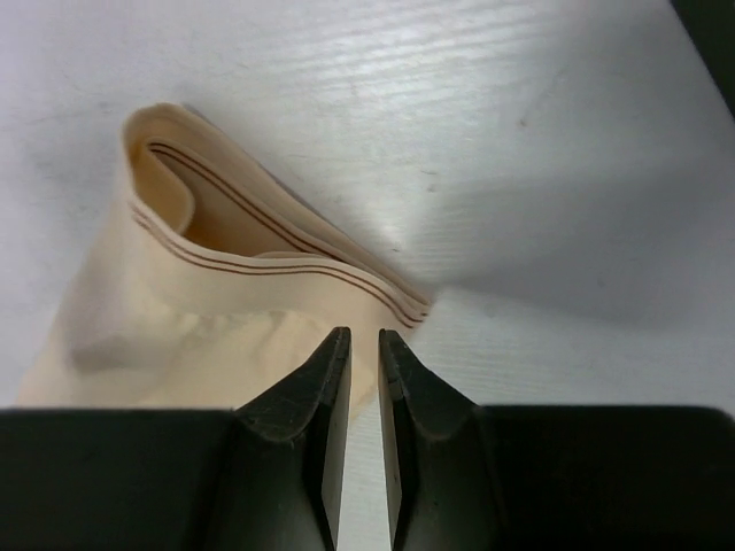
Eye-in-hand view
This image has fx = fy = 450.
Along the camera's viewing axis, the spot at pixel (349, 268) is 6.7in out.
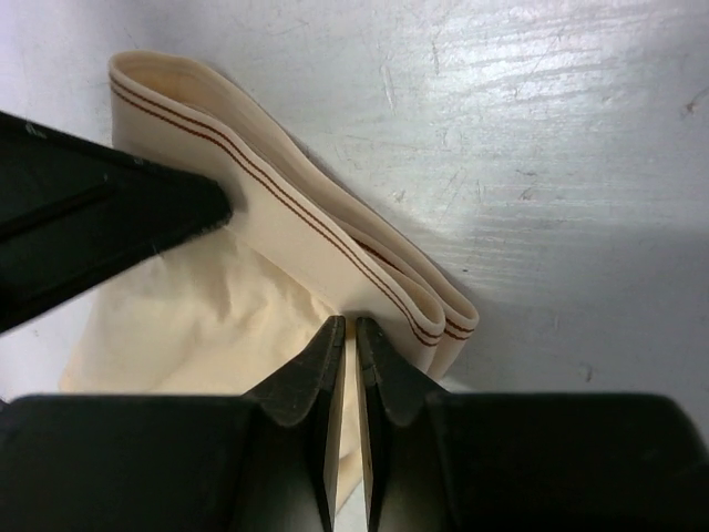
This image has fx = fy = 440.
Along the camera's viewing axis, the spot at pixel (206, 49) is 6.1in out.
